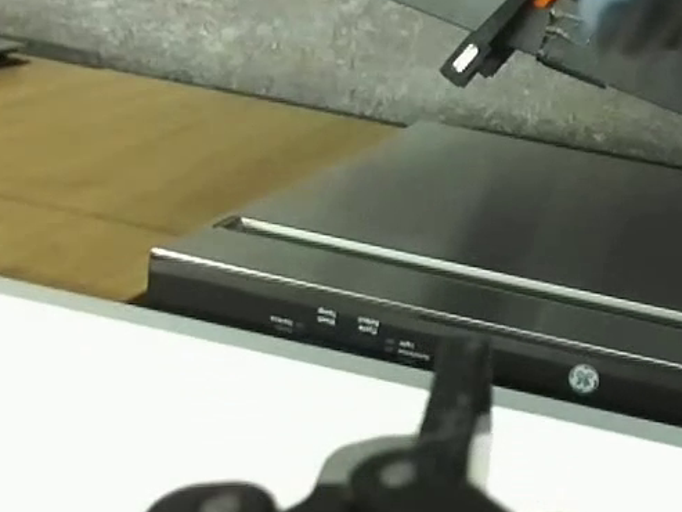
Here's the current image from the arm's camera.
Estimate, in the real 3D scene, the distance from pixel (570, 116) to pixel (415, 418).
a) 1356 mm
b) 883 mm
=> b)
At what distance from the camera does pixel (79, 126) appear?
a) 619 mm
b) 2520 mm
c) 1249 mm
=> c)
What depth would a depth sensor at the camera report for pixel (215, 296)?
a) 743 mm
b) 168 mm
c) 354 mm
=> a)
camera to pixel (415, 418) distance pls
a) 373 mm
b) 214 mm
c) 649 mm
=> c)
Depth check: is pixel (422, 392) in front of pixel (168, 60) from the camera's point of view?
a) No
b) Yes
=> b)
